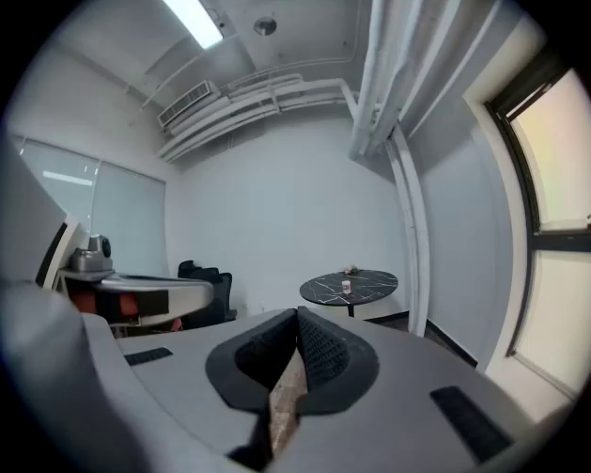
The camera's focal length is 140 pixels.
The container at (347, 287) or the spot at pixel (233, 165): which one is farther away from the camera?
Answer:
spot at pixel (233, 165)
Say the depth of the spot at pixel (352, 181). Report lengths in metres. Leave out the unit.
Answer:
1.59
Where along the depth axis is the spot at pixel (227, 333), counting from the camera, in metres? Leave out the unit.
Answer:
0.06
From the camera's point of view, is the spot at pixel (344, 134) or the spot at pixel (365, 289) farther away?
Answer:
spot at pixel (344, 134)
